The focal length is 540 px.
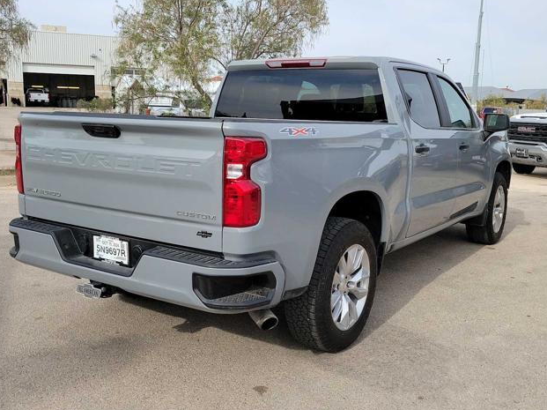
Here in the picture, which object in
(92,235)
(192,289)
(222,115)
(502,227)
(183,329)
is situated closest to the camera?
(192,289)

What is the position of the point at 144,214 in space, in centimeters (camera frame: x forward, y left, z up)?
(305, 72, -5)

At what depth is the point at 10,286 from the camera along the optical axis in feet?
15.4

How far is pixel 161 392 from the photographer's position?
3053 millimetres

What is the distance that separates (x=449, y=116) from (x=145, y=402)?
148 inches

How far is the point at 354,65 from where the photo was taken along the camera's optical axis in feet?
14.3

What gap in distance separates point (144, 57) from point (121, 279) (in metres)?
12.2

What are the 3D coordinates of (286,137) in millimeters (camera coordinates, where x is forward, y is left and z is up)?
(2909, -71, 365)

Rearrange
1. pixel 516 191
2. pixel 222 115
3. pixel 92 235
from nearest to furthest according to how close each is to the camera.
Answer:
pixel 92 235 → pixel 222 115 → pixel 516 191

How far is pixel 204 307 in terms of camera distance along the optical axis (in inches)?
111

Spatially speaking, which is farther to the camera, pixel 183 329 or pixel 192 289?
pixel 183 329

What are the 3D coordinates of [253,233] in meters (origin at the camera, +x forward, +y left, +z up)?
(2.78, 0.10, -0.14)

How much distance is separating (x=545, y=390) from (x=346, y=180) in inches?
66.9

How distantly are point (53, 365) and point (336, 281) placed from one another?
1829 mm

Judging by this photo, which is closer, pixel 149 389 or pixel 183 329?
pixel 149 389

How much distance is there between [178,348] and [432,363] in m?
1.66

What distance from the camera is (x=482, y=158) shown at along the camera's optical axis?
571 cm

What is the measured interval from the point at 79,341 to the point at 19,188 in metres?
1.12

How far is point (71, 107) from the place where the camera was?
58222 millimetres

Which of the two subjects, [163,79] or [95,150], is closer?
[95,150]

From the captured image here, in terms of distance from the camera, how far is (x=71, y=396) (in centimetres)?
299

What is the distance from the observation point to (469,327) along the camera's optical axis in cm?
406

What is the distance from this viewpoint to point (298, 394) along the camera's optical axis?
306 cm
